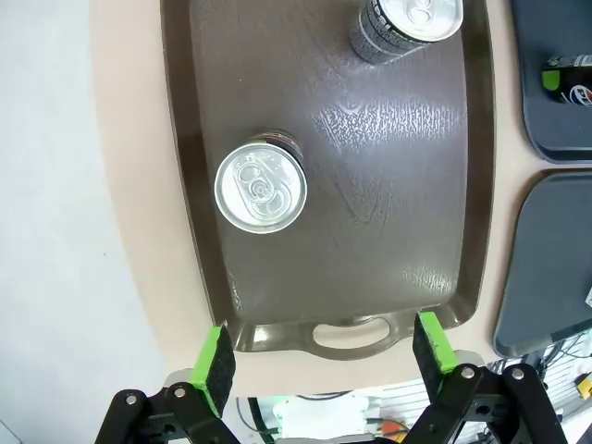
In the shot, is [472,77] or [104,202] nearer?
[472,77]

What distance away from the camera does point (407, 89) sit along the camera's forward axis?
27.4 cm

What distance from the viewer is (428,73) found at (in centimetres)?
26.8

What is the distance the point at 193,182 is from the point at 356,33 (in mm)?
185

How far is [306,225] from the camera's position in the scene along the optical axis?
319 mm

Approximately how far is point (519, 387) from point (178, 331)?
36.7 cm

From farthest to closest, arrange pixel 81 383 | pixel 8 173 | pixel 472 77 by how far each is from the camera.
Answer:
pixel 81 383, pixel 8 173, pixel 472 77

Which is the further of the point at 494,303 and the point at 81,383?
the point at 81,383

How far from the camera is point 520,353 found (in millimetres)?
394

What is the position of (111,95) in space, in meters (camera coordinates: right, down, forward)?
(-0.178, -0.126, 0.273)

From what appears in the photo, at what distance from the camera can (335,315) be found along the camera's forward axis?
1.170 feet

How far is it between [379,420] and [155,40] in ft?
2.464

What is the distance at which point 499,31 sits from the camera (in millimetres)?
252

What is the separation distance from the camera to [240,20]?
0.251 metres

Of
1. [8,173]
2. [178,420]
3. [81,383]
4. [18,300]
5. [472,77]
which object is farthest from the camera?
[81,383]

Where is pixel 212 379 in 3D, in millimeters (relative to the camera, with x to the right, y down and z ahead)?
(-29, 52, 104)

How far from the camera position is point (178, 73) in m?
0.255

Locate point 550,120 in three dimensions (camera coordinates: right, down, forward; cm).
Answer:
(28.1, -11.7, 28.1)

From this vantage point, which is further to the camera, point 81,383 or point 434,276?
point 81,383

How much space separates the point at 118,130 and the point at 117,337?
263 millimetres

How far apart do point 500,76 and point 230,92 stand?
10.42 inches

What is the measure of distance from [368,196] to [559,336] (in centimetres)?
40.9

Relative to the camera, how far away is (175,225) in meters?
0.321
